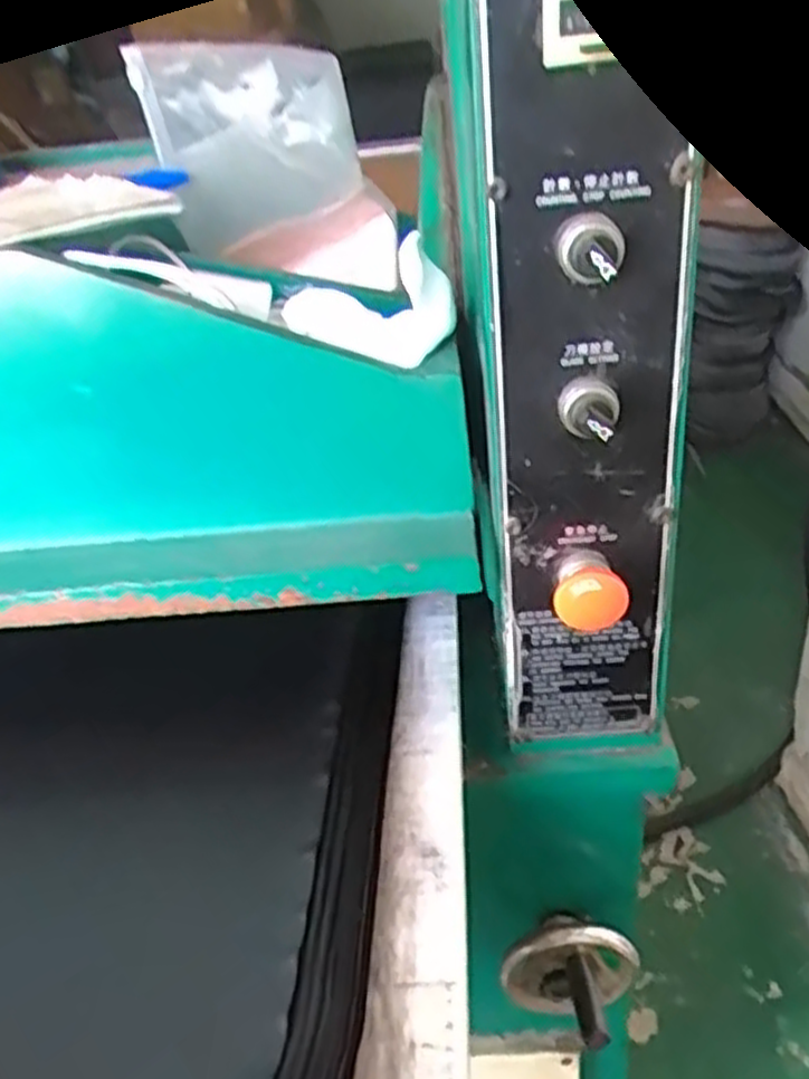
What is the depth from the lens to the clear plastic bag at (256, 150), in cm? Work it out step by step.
Opposite edges: (122, 50), (359, 188)
True size across the line of sight ≈ 19.0 cm
Size in pixels = sqrt((359 - 122)^2 + (188 - 50)^2) = 274 px
Focal length ≈ 860 px
Distance = focal length * true size / size in pixels = 860 * 19.0 / 274 = 59.6 cm
